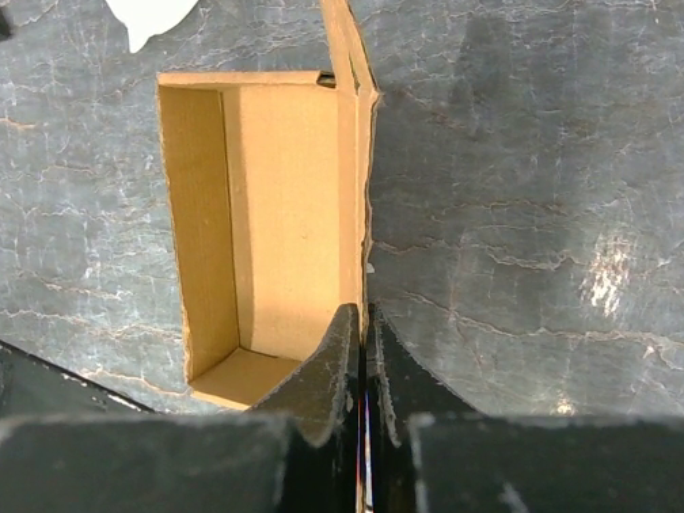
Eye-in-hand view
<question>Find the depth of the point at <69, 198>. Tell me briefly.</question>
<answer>Roughly 40.6 centimeters.</answer>
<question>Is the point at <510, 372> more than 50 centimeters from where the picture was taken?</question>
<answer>no</answer>
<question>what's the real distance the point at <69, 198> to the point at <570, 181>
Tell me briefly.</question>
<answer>35.0 centimeters or so.</answer>
